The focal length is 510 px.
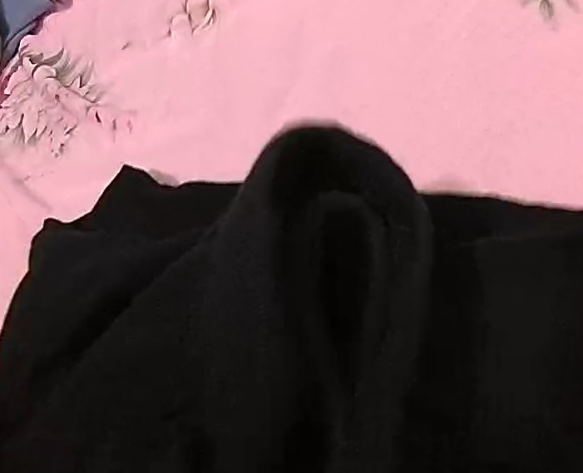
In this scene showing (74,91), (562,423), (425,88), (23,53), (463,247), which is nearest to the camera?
(562,423)

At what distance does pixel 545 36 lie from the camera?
0.20m

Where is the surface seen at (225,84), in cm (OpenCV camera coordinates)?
(-3.8, -9.0, 29.1)

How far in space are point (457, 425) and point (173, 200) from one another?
0.16m

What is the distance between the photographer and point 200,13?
1.139ft

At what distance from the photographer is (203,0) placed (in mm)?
355

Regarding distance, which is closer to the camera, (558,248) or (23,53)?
(558,248)

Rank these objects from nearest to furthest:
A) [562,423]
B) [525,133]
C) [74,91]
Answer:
[562,423]
[525,133]
[74,91]

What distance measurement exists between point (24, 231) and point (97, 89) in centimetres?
12.5

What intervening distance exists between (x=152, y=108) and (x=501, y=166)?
0.729 ft

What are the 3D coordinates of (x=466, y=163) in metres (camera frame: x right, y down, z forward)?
(0.068, -0.030, 0.190)

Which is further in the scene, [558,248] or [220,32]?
[220,32]

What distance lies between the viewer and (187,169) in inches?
10.57

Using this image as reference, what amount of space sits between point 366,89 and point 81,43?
1.137 feet

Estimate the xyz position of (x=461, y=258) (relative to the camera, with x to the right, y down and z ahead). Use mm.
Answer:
(53, 6, 155)

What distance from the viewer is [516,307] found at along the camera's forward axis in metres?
0.14

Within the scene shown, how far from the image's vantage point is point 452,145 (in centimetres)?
19.7

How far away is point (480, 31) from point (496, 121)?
6.1 cm

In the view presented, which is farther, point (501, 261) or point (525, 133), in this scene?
point (525, 133)

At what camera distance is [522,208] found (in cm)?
16.1

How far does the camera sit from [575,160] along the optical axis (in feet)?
0.55

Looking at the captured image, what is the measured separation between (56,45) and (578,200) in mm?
519

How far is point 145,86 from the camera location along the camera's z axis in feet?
1.10
